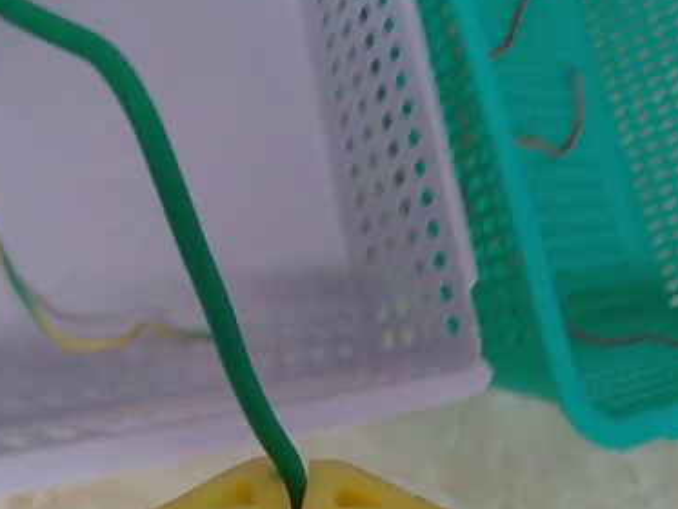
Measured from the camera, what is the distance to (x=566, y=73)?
519 mm

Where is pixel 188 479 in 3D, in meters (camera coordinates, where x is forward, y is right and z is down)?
(0.307, -0.065, 0.097)

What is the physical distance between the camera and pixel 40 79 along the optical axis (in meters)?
0.312

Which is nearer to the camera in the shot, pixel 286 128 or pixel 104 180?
pixel 104 180

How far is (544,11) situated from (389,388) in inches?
14.33

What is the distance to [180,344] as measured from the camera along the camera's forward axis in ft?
1.043

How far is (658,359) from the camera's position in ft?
1.303

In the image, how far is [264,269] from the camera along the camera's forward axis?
35.0 centimetres

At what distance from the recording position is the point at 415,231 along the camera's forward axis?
34.1 cm

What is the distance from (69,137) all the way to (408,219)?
16.0 cm

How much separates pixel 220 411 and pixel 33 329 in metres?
0.094

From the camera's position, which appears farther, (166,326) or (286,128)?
(286,128)

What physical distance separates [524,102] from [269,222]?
0.222 metres

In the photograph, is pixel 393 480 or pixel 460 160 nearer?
pixel 460 160

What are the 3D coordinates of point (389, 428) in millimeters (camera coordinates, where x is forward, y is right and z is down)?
(370, 25, 88)

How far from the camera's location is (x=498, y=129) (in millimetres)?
312

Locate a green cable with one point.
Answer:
(133, 95)

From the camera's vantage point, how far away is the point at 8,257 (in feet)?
0.942
